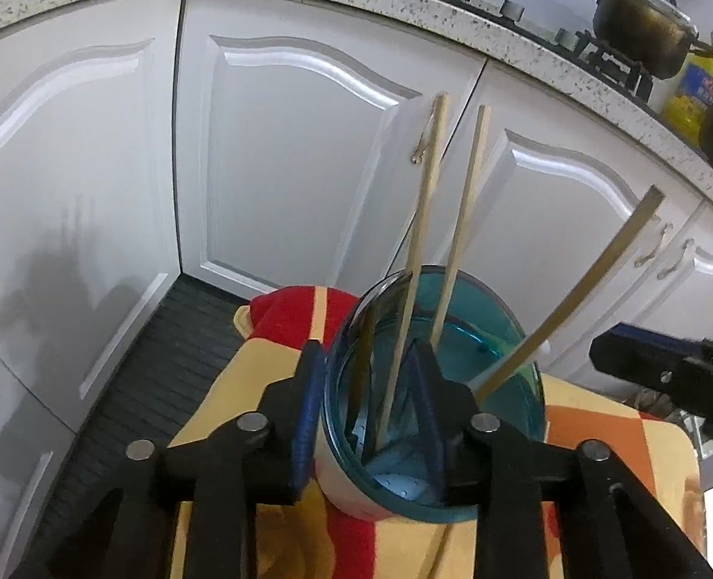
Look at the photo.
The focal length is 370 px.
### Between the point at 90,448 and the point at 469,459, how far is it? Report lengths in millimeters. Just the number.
797

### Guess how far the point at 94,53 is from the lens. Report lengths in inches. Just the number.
11.7

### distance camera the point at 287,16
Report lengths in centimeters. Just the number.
39.7

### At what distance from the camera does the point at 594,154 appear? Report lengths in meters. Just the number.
0.435

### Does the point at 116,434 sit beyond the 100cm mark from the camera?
nope

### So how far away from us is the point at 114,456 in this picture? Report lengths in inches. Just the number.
22.7

